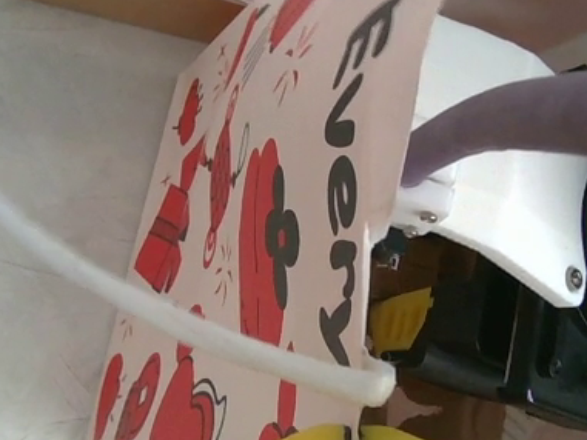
- I need to know if the white handle at (96, 276) is closer than 400 mm to the camera. Reply YES or NO.
- YES.
- In the actual world, the white handle at (96, 276) is how far from point (569, 185)? Answer in a sentence.
- The real-world distance between the white handle at (96, 276) and point (569, 185) is approximately 240 mm.
- Which is further into the scene, point (290, 290) or point (116, 199)? Answer in a sentence.
- In terms of distance to the camera, between point (290, 290) and point (116, 199) the larger belongs to point (116, 199).
- Report the depth value at point (16, 33). Answer in a sentence.
- In this image, the depth of point (16, 33) is roughly 313 mm.
- What's the camera's distance to point (318, 202)? Tell me briefly.
- Looking through the camera, point (318, 202) is about 105 mm away.
- What's the camera depth reading for point (441, 199)? Tell me briefly.
- Point (441, 199) is at a depth of 118 mm.
